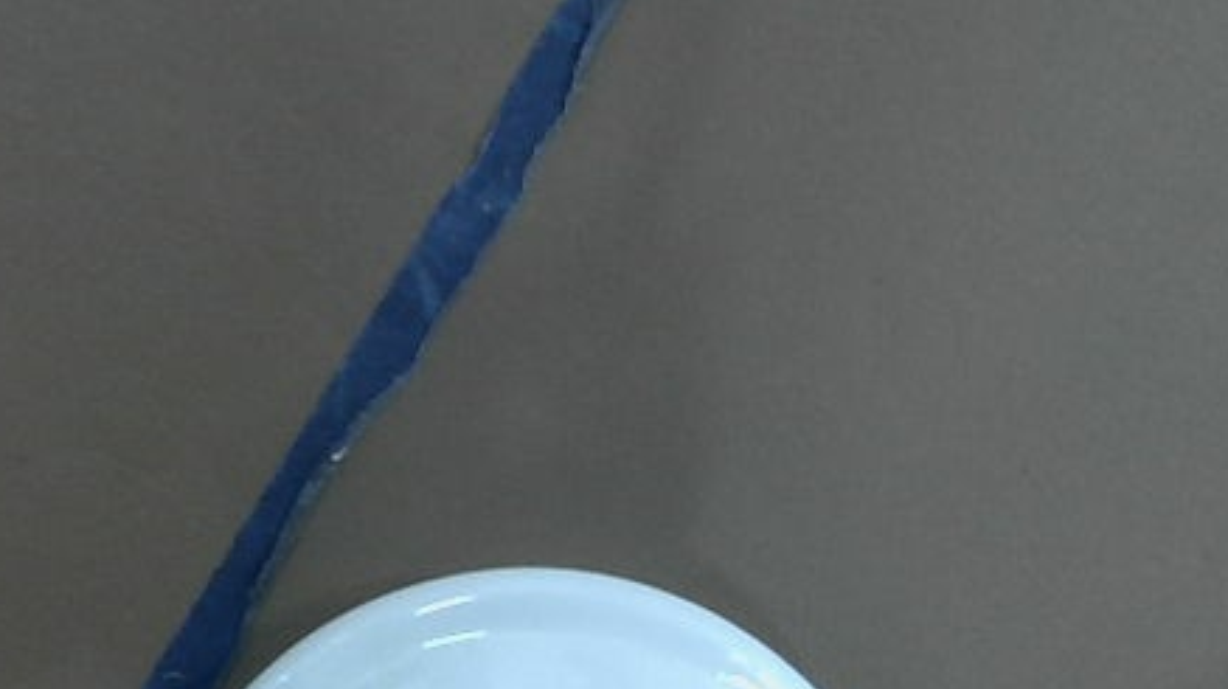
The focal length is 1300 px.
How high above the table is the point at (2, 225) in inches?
0.0 inches

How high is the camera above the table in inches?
7.6 inches

